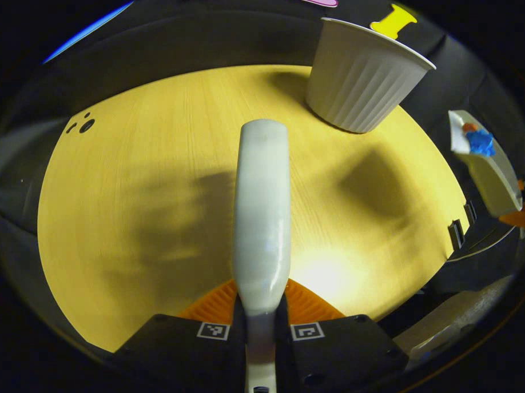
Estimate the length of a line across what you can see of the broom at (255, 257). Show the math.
Actual size ≈ 3.1 cm
Endpoints: (232, 257), (290, 259)
Size in the image = √((290 − 232)² + (259 − 257)²) = 58 px
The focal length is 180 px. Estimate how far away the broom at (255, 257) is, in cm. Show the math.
Depth = focal length × actual size ÷ size in the image = 180 × 3.1 ÷ 58 = 9.6 cm
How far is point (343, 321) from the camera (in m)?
0.061
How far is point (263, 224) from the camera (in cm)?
9.5
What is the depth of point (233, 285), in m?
0.111
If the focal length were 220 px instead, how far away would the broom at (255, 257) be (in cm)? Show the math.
Depth = focal length × actual size ÷ size in the image = 220 × 3.1 ÷ 58 = 11.8 cm
